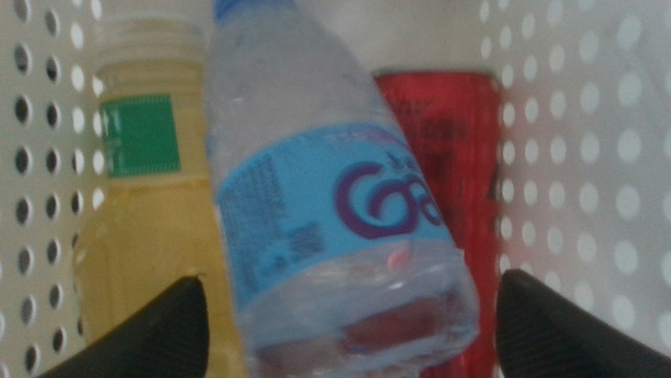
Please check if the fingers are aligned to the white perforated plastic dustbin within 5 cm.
no
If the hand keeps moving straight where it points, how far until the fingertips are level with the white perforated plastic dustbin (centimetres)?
About 7.3 cm along the axis.
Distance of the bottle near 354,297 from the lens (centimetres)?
It's 11.6 cm away.
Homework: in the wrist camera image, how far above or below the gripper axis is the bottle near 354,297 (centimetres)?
You need 0.6 cm up.
